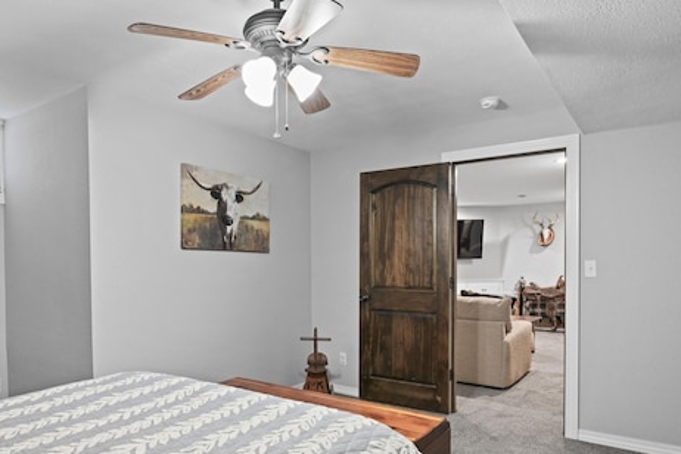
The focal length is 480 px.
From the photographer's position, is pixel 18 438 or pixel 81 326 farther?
pixel 81 326

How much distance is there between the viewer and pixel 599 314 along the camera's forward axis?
3.40 m

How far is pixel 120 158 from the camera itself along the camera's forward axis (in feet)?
9.82

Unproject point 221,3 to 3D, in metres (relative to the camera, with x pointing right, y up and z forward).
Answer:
(-0.49, 0.92, 1.97)

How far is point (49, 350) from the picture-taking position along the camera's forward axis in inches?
119

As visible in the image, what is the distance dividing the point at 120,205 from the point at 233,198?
3.26 ft

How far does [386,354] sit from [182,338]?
5.83 feet

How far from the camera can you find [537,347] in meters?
6.89

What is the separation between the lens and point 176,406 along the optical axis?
70.4 inches

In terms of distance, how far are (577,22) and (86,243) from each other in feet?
8.98

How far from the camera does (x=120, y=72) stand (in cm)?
267

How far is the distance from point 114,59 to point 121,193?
0.86 metres

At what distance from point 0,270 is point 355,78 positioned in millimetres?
2846

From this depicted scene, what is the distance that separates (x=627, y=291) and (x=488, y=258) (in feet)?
20.3

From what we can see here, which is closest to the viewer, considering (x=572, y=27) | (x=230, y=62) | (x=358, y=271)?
(x=572, y=27)

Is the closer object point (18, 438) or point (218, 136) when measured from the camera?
point (18, 438)

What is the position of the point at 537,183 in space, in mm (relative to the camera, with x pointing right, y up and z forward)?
(2797, 618, 7063)

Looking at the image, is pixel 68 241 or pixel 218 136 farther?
pixel 218 136

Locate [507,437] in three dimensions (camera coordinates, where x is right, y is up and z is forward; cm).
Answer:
(116, -147, 339)

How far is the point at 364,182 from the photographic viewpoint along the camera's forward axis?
435cm

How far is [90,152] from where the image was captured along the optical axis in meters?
2.84

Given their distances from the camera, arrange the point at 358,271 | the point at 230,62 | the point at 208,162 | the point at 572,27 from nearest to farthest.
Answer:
the point at 572,27, the point at 230,62, the point at 208,162, the point at 358,271

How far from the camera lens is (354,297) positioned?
14.5ft
